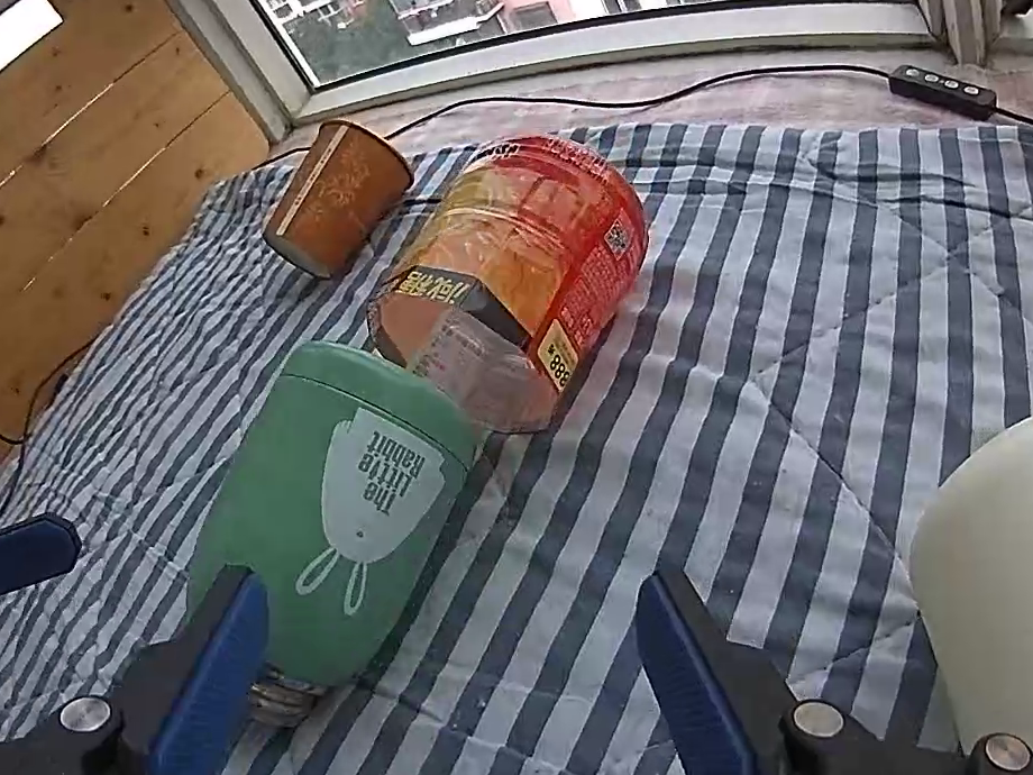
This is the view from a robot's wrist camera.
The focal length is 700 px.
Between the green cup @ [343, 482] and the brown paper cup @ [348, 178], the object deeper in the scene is the brown paper cup.
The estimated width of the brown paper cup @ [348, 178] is 5.7 centimetres.
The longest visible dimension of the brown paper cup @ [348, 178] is 9.2 centimetres.
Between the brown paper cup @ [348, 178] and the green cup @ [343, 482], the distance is 26.0 centimetres.
